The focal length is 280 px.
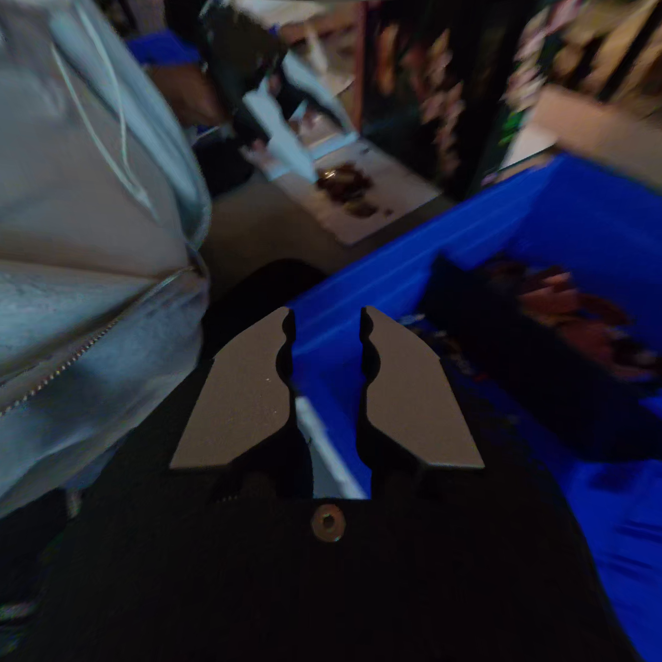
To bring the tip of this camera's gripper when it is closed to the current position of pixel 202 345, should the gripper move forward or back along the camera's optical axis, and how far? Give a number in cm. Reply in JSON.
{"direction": "forward", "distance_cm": 13.0}

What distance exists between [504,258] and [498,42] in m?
0.20

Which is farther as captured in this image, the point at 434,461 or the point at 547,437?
the point at 547,437

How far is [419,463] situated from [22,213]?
0.21 meters

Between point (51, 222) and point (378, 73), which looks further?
point (378, 73)

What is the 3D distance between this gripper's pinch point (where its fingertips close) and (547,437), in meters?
0.21

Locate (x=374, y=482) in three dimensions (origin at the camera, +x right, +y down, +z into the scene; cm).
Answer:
(2.7, 9.2, 17.0)

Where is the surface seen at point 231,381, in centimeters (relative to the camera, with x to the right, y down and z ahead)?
(-3.0, 1.5, 8.4)

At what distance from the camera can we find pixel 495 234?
0.900 feet

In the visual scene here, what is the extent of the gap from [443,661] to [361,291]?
0.594ft

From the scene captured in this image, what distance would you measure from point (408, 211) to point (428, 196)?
0.05m

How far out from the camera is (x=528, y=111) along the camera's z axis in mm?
305

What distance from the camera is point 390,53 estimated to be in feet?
1.16

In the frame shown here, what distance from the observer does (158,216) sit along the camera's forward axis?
0.705 feet

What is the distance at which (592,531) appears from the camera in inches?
6.30

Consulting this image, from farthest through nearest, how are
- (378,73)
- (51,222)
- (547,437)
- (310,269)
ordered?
(378,73) > (310,269) > (547,437) > (51,222)

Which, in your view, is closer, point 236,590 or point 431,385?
point 236,590

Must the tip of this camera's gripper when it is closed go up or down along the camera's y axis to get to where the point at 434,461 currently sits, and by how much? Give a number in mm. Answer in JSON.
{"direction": "down", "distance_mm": 40}

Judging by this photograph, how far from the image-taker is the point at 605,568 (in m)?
0.14

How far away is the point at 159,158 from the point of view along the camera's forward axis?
0.745 feet

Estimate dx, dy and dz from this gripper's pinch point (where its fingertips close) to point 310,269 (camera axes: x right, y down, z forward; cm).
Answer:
(-2.3, -6.2, 18.4)

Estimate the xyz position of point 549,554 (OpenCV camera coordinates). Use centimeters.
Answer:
(3.8, 3.9, 4.9)

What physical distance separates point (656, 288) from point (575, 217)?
8.5 centimetres

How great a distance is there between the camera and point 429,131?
36.1cm

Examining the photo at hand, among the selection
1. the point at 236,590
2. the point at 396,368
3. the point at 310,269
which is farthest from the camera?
the point at 310,269

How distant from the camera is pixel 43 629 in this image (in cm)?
4.1

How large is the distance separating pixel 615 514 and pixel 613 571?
0.125ft
